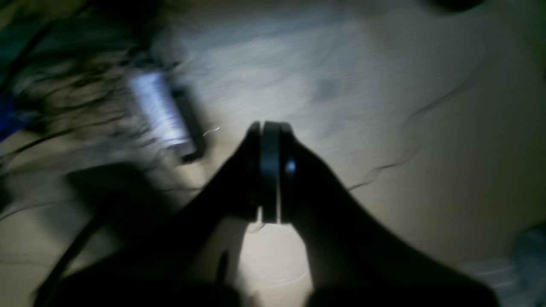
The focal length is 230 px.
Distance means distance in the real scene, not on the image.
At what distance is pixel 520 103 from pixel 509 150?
6.6 cm

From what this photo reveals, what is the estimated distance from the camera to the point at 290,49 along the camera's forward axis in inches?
9.39

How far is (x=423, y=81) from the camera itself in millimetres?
262

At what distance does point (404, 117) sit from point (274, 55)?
171 millimetres

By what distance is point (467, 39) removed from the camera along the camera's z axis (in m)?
0.245

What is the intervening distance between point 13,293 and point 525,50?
778mm

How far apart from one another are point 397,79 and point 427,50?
40mm

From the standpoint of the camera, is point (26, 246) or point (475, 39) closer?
point (475, 39)

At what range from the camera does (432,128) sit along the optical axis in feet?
0.945

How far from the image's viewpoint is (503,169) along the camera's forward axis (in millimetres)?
324

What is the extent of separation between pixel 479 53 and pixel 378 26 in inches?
4.83

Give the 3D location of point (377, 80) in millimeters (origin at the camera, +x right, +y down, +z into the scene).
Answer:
(117, -82, 258)

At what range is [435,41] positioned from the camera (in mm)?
244

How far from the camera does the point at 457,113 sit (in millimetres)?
281

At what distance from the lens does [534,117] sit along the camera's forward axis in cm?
29.1

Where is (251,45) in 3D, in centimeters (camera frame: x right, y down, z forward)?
(-2.1, -10.9, 23.5)

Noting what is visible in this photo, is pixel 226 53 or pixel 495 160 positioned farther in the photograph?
pixel 495 160

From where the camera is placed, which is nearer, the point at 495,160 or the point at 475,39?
the point at 475,39

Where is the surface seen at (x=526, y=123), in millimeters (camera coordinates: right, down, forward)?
(326, -39, 294)

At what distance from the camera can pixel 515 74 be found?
26.5 cm

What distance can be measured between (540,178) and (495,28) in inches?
9.77
